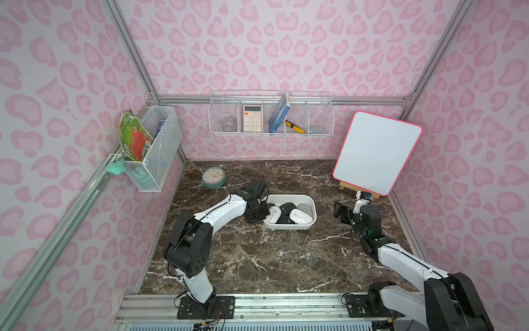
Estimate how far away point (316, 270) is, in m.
0.835
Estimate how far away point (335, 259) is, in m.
0.862
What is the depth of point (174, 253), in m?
0.490
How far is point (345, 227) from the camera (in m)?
0.956
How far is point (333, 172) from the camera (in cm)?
105.9
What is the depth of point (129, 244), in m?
0.824
